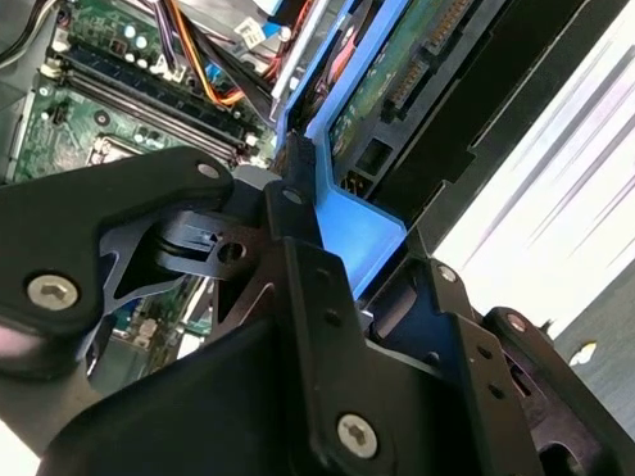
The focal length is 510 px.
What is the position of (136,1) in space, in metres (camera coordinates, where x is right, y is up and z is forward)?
(-0.125, 0.163, 0.341)

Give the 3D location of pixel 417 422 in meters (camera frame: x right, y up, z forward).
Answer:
(0.015, -0.029, 0.080)

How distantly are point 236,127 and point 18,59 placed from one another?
0.551 ft

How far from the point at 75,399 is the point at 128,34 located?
1.082 feet

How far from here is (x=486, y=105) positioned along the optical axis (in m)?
0.141

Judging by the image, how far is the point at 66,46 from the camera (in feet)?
1.082

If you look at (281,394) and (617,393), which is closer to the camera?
(281,394)

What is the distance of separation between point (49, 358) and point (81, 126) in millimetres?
361

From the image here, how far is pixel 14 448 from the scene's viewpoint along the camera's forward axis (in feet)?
0.192

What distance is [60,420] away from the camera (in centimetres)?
6.2

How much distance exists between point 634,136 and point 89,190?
17.35 inches

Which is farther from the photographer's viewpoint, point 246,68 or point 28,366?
point 246,68

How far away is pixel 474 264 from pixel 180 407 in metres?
0.436

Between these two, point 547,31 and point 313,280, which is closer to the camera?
point 313,280

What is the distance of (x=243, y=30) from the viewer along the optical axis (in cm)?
30.6

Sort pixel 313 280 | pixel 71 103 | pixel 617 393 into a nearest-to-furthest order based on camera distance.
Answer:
pixel 313 280 → pixel 71 103 → pixel 617 393

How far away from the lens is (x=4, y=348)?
0.200ft

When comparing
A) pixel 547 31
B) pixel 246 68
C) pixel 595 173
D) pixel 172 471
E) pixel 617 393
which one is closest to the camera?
pixel 172 471

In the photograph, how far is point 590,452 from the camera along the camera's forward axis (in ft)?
0.303

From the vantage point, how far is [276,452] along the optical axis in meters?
0.064

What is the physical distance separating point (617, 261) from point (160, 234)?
1.562ft

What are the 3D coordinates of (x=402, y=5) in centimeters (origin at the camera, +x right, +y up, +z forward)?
(2.3, 6.4, 13.9)

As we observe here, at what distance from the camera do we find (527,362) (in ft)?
0.352
